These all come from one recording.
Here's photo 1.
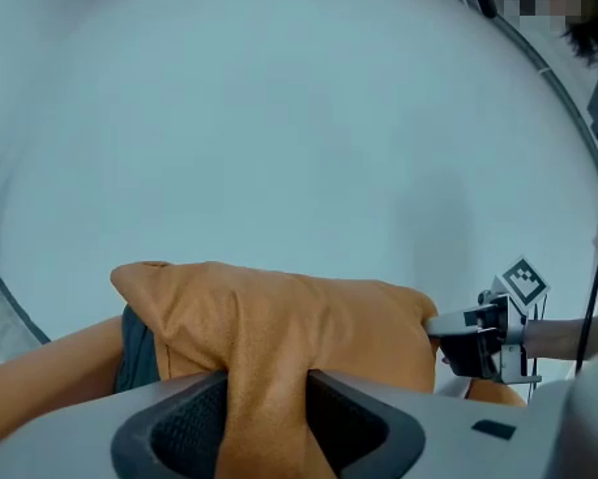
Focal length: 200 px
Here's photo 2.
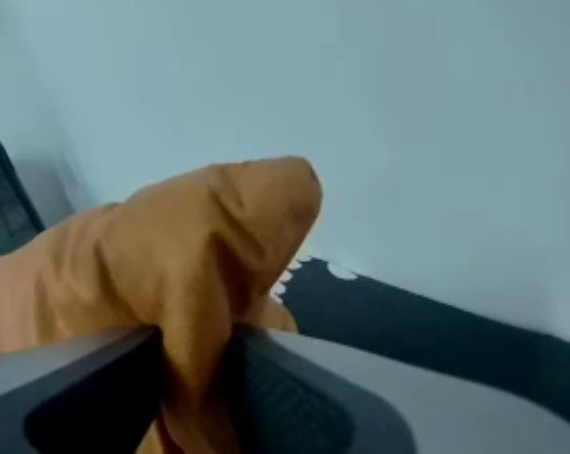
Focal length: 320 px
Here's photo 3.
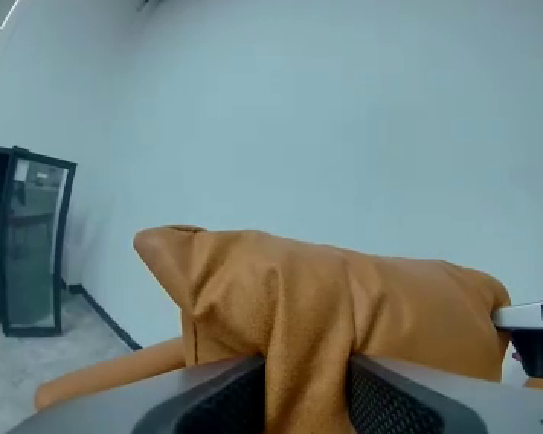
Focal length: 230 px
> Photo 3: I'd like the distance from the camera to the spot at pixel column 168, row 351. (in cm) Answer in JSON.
{"answer_cm": 64.3}
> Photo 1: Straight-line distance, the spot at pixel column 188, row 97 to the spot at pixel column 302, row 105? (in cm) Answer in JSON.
{"answer_cm": 34.4}
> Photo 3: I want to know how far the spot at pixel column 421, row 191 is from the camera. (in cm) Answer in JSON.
{"answer_cm": 63.0}
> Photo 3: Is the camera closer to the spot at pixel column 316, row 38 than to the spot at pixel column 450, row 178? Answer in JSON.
{"answer": false}
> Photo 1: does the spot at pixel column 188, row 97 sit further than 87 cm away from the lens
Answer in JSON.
{"answer": false}
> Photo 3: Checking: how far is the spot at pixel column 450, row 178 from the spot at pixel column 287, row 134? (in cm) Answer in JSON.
{"answer_cm": 60.2}
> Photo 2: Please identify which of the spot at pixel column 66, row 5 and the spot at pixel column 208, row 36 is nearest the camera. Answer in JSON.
{"answer": "spot at pixel column 208, row 36"}
